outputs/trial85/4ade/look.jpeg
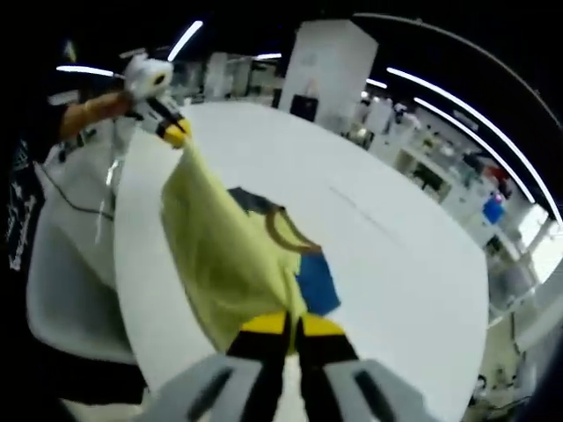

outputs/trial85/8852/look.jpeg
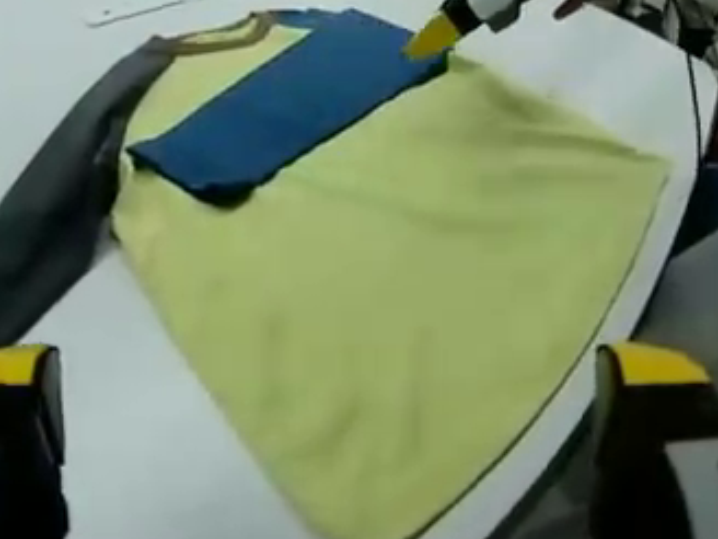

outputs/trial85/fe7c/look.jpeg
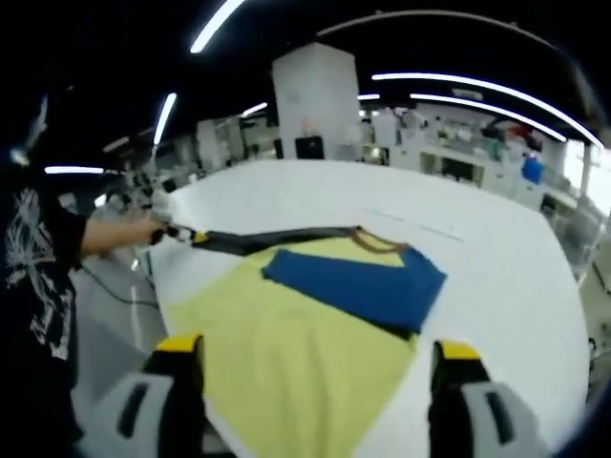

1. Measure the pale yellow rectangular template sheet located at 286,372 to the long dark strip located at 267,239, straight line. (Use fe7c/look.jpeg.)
Approx. 0.313 m.
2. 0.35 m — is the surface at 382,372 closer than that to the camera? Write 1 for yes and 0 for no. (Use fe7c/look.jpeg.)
1
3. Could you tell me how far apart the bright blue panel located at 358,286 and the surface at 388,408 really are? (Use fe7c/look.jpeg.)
Approx. 0.200 m.
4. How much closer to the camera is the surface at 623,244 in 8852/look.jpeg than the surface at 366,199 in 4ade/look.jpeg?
0.264 m.
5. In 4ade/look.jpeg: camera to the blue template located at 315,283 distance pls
Approx. 0.285 m.
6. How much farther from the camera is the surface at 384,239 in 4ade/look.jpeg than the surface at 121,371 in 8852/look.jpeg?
0.226 m.
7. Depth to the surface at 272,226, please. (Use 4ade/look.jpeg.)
Approx. 0.360 m.
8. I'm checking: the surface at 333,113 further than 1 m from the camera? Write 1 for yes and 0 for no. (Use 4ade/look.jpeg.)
1
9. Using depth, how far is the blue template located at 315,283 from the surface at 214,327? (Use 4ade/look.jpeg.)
Approx. 0.168 m.
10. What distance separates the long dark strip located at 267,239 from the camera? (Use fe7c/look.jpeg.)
Approx. 0.461 m.
